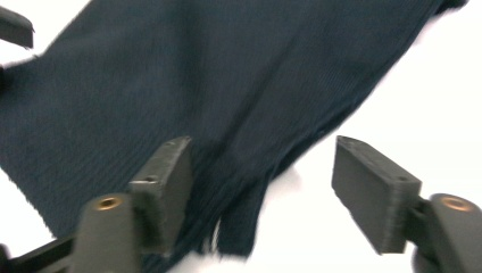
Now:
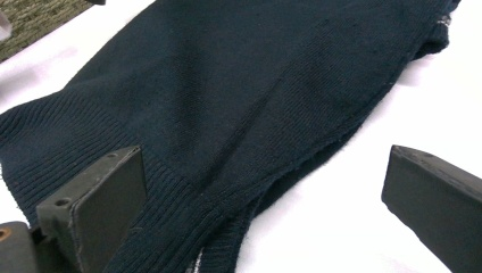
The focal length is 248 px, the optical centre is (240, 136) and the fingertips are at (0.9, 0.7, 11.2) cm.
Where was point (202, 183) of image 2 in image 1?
[217, 148]
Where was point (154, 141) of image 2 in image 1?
[157, 107]
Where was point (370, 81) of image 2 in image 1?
[385, 42]
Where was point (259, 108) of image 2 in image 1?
[272, 70]
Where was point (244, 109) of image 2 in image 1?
[256, 71]
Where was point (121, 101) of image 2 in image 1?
[114, 64]
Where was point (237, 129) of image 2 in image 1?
[248, 92]
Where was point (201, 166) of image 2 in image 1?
[214, 131]
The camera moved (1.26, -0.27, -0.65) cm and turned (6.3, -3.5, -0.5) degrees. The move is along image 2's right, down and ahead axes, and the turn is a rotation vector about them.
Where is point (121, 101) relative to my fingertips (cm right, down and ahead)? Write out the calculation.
Match in image 1: (114, 64)
Lens distortion: small
Without the rotation = (114, 64) rotated by (-6.3, 3.5, 0.5) degrees = (136, 93)
Shift in x = 136 − 121 = 15 px
Pixels from centre = 136 − 240 = -104 px
Depth = (focal length × move right − pixels from centre × move ahead) ÷ shift = (248 × 1.26 − (-104) × (-0.65)) ÷ 15 = (312.48 − 67.6) ÷ 15 = 244.88 ÷ 15 = 16.3 cm
Right of the camera = (x − centre x) × depth ÷ focal length = (121 − 240) × 16.3 ÷ 248 = -7.8 cm
Down from the camera = (y − centre y) × depth ÷ focal length = (101 − 136) × 16.3 ÷ 248 = -2.3 cm
From the fingertips = (right, down, depth) − fingertips = (-7.8, -2.3, 16.3) − (0.9, 0.7, 11.2) = (-8.7, -3.0, 5.1) cm
Would the fingertips close on that exact spot? no
